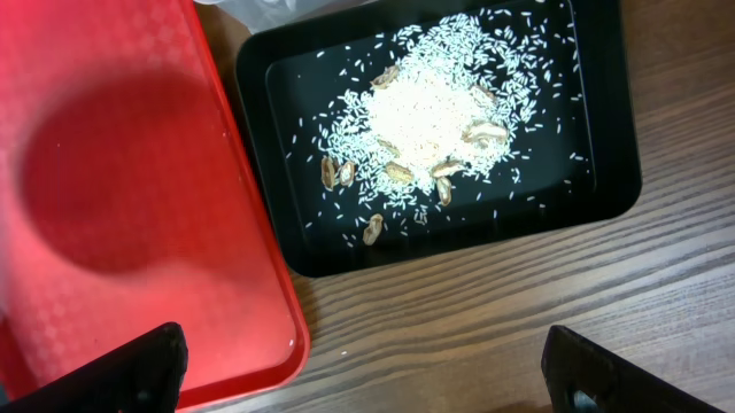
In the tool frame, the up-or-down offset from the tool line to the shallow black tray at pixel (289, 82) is 3.7 cm up.
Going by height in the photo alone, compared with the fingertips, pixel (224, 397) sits lower.
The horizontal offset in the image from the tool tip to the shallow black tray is 6.2 cm to the left.
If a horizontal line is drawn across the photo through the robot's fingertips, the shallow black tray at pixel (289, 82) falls above it.
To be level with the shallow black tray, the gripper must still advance 24.7 cm.
